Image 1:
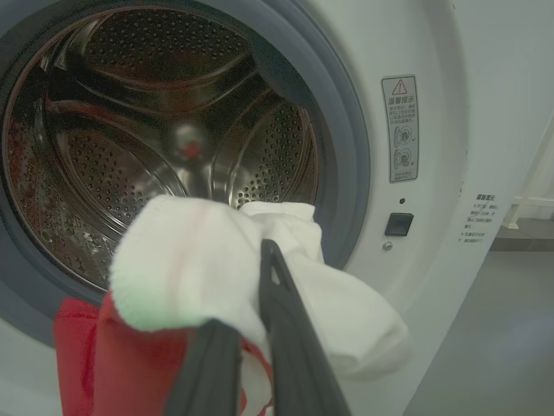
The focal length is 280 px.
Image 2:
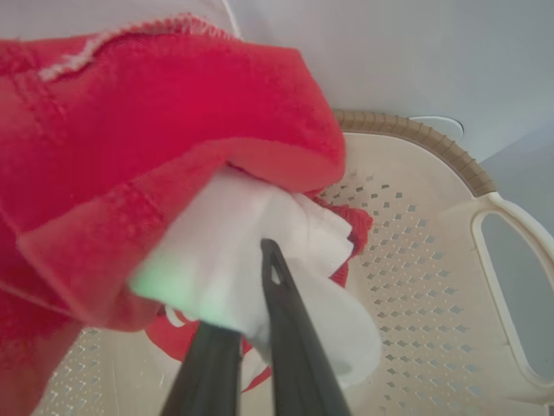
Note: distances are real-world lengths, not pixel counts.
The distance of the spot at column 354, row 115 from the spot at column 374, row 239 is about 10.9 centimetres.
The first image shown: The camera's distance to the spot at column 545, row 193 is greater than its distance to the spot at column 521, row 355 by 52.6 centimetres.
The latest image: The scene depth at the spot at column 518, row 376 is 15.0 centimetres.
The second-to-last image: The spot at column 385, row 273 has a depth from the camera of 26.3 centimetres.
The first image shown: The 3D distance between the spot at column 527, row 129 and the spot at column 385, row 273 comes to 15.0 centimetres.
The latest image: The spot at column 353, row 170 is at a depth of 23.7 centimetres.
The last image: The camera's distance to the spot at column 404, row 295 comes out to 22.7 centimetres.
